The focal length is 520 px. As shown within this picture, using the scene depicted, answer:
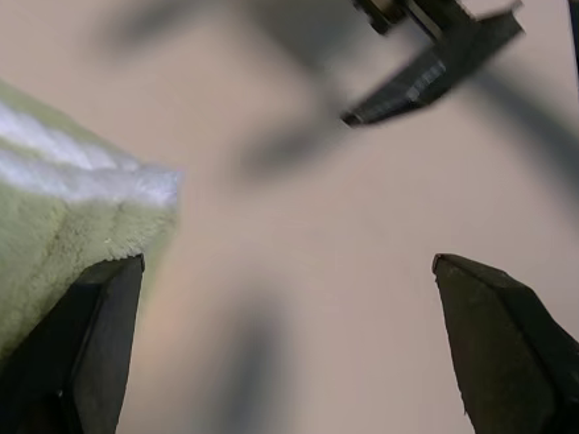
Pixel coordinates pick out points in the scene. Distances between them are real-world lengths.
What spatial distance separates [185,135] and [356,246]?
0.08 metres

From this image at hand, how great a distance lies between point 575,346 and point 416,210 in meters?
0.15

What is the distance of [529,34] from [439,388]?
27.8 centimetres

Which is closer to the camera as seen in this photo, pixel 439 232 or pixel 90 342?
pixel 90 342

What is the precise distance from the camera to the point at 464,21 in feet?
0.59

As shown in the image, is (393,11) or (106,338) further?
(393,11)

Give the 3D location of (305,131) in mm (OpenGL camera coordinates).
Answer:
(6, 37, -226)

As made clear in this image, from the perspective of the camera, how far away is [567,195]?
0.29 m

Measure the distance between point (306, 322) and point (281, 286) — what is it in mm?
15

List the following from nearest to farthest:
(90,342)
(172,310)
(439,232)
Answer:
(90,342) < (172,310) < (439,232)

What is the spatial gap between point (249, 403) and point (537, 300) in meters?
0.09

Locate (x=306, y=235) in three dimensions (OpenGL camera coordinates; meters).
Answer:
(0.006, -0.007, -0.198)

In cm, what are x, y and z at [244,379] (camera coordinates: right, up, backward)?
(-1.4, -5.0, -16.1)

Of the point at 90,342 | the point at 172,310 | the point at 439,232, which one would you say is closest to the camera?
the point at 90,342

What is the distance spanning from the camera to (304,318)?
18.1 cm

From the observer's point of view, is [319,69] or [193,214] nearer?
[193,214]

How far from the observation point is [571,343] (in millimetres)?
88

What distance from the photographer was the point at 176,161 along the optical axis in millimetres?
187

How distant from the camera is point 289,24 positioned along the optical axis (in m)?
0.26

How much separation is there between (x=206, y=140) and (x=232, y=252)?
4.8 centimetres

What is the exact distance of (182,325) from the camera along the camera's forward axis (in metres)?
0.16

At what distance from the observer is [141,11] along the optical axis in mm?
221

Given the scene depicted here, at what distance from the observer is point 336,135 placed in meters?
0.23
